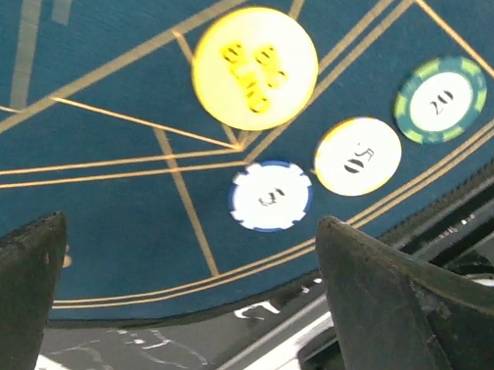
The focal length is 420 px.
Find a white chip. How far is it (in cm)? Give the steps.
Pixel: (270, 195)
Edges: (230, 196), (311, 196)
Apparent span = 311 - 230 = 81 px
Actual span ≈ 4.0 cm
Depth = focal length · actual span / apparent span = 420 · 4.0 / 81 = 20.7 cm
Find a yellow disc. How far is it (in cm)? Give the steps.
Pixel: (255, 68)
Edges: (193, 86), (316, 51)
Apparent span = √((316 - 193)² + (86 - 51)²) = 128 px
Actual span ≈ 5.2 cm
Depth = focal length · actual span / apparent span = 420 · 5.2 / 128 = 17.1 cm
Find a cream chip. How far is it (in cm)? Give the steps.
Pixel: (357, 156)
Edges: (326, 188), (388, 126)
Apparent span = √((388 - 326)² + (188 - 126)²) = 88 px
Actual span ≈ 4.0 cm
Depth = focal length · actual span / apparent span = 420 · 4.0 / 88 = 19.1 cm
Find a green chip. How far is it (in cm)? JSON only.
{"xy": [440, 100], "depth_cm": 18.7}
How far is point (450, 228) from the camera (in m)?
0.24
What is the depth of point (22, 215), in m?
0.21
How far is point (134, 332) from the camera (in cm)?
25.6
